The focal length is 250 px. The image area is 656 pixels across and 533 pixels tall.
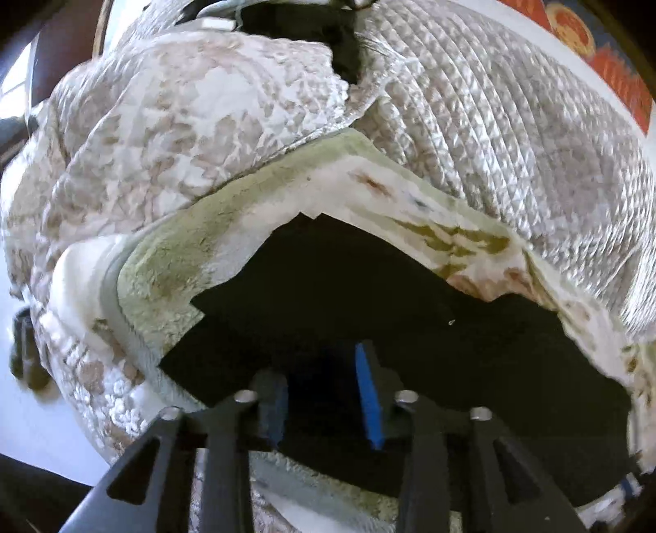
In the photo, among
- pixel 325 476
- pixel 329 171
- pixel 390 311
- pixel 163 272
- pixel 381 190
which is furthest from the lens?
pixel 381 190

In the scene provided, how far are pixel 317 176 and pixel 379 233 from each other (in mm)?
95

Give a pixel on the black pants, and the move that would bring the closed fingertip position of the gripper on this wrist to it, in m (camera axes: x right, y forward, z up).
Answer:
[369, 303], offset (0.029, 0.028, 0.021)

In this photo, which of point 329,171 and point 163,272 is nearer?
point 163,272

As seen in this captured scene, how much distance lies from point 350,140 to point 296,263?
31.5 cm

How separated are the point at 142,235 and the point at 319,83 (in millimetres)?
310

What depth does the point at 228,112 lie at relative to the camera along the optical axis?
0.175m

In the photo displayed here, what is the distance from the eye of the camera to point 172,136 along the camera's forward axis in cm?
15.2

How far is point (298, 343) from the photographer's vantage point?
0.127 m

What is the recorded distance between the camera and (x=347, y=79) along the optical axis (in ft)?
1.212

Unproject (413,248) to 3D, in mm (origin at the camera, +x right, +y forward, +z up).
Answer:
(89, 239, 33)

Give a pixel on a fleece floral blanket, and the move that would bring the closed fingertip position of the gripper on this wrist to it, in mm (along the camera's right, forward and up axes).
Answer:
(172, 262), offset (-96, 8, 47)

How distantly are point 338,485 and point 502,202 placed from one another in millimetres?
538

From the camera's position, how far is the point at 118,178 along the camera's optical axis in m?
0.148

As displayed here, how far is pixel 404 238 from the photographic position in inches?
9.52

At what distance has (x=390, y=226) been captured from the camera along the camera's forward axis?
0.810 ft

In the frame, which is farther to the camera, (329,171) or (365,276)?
(329,171)

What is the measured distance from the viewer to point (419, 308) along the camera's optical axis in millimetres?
167

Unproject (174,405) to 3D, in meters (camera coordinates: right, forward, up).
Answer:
(-0.070, 0.093, -0.058)
